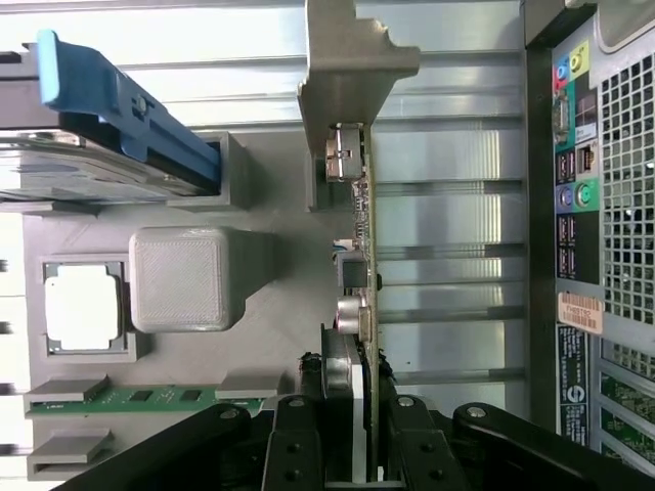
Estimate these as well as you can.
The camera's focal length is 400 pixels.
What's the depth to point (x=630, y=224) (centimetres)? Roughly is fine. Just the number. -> 18
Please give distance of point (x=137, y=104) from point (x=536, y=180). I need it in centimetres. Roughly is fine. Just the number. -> 21
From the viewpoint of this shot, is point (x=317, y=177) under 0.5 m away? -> yes
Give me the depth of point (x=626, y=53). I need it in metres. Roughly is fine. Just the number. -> 0.17
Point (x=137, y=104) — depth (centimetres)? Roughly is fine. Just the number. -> 12
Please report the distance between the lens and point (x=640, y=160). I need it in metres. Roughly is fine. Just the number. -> 0.17
